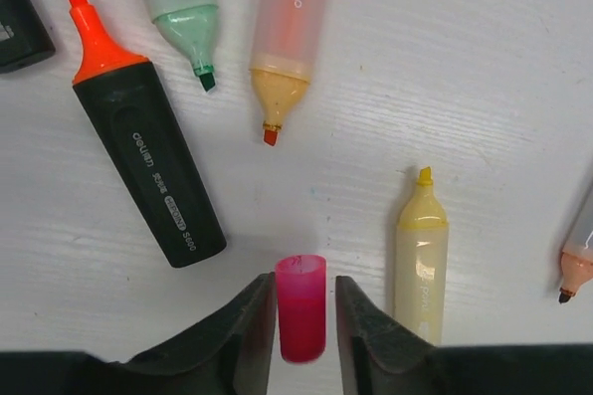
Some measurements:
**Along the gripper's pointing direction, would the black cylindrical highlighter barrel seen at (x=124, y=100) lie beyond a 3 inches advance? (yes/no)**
No.

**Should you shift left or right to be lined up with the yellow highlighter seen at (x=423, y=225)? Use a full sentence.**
Horizontally, the yellow highlighter seen at (x=423, y=225) is offset from the gripper to the right.

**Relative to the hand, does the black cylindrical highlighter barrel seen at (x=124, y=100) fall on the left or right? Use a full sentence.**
The black cylindrical highlighter barrel seen at (x=124, y=100) is positioned to the gripper's left.

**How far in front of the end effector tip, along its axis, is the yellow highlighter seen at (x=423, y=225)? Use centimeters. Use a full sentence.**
In the pointing direction, the distance still to close between the jaws and the yellow highlighter seen at (x=423, y=225) is 2.9 centimeters.

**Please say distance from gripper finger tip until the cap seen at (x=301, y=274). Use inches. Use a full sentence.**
The cap seen at (x=301, y=274) sits 0.7 inches from the gripper's fingertips.

